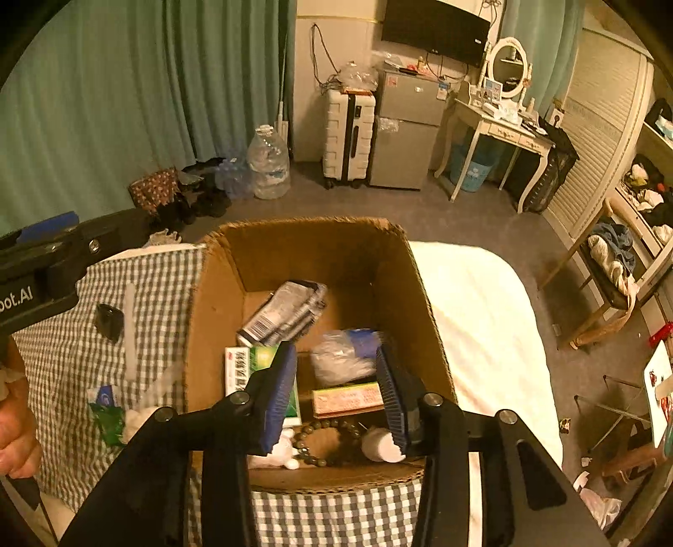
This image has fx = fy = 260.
Query: What's the range from the camera to the silver foil pack at x=285, y=313?
Result: In camera coordinates, the silver foil pack at x=285, y=313 has a depth of 346 millimeters.
Query: What's the camera depth reading for the orange packet at x=347, y=399?
Result: The distance between the camera and the orange packet at x=347, y=399 comes out to 250 millimeters.
Query: Identify the one closer to the camera: the small white bottle at x=379, y=448 or the bed at x=484, y=320.
Result: Between the small white bottle at x=379, y=448 and the bed at x=484, y=320, the one that comes first in depth is the small white bottle.
Query: Looking at this photo, what's the depth of the open cardboard box at x=218, y=294?
Result: The depth of the open cardboard box at x=218, y=294 is 277 millimeters.
